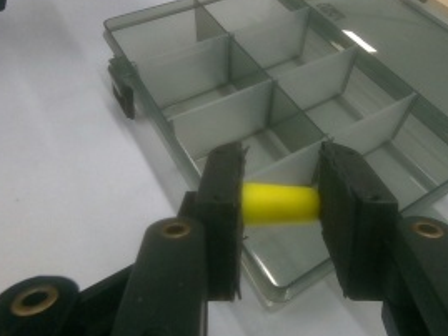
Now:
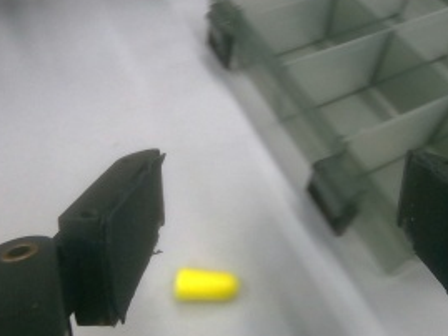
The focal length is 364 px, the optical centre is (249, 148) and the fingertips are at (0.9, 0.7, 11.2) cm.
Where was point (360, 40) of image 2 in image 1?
[245, 91]
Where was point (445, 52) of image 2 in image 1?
[337, 91]
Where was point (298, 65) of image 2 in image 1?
[185, 117]
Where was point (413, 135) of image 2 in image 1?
[302, 173]
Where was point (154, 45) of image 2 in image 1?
[63, 96]
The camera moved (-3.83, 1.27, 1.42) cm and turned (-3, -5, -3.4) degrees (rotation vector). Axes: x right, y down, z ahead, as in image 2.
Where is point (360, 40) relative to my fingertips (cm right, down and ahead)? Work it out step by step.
Match in image 1: (245, 91)
Lens distortion: small
With the camera's turn undone = (245, 91) rotated by (3, 5, 3.4) degrees = (281, 72)
Parallax in x = 281 - 360 = -79 px
Pixels from centre = 281 - 249 = 32 px
Depth = (focal length · move right - pixels from centre · move ahead) / parallax = (364 · (-3.83) - 32 · 1.42) / (-79) = (-1394.12 - 45.44) / (-79) = -1439.56 / (-79) = 18.2 cm
Right of the camera = (x - centre x) · depth / focal length = (360 - 249) · 18.2 / 364 = 5.5 cm
Down from the camera = (y - centre y) · depth / focal length = (40 - 148) · 18.2 / 364 = -5.4 cm
Offset = (right, down, depth) - fingertips = (5.5, -5.4, 18.2) - (0.9, 0.7, 11.2) = (4.6, -6.1, 7.0) cm
Would closing now pinch that exact spot? no
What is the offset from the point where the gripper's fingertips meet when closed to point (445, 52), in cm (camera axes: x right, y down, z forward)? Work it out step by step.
Match in image 1: (337, 91)
Lens distortion: small
With the camera's turn undone = (337, 91) rotated by (3, 5, 3.4) degrees = (376, 76)
Parallax in x = 376 - 445 = -69 px
Pixels from centre = 376 - 249 = 127 px
Depth = (focal length · move right - pixels from centre · move ahead) / parallax = (364 · (-3.83) - 127 · 1.42) / (-69) = (-1394.12 - 180.34) / (-69) = -1574.46 / (-69) = 22.8 cm
Right of the camera ≈ 12.4 cm
Down from the camera ≈ -6.1 cm
Offset = (right, down, depth) - fingertips = (12.4, -6.1, 22.8) - (0.9, 0.7, 11.2) = (11.5, -6.8, 11.6) cm
Would closing now pinch that exact spot? no
